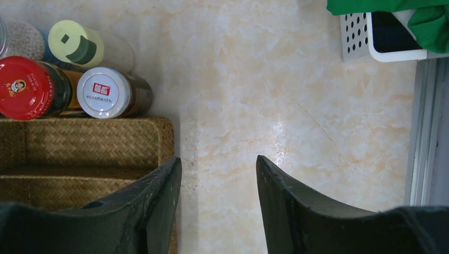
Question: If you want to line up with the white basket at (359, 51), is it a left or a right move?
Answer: right

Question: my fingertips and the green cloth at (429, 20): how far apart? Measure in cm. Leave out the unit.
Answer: 27.2

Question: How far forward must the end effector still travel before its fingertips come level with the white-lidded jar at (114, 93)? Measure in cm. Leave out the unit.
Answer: 12.5

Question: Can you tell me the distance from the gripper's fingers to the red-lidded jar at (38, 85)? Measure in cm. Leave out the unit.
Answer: 21.3

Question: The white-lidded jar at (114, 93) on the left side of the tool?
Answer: Yes

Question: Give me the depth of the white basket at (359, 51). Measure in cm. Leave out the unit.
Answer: 29.2

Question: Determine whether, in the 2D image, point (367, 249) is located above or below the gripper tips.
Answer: Below

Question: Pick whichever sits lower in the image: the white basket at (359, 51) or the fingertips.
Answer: The fingertips

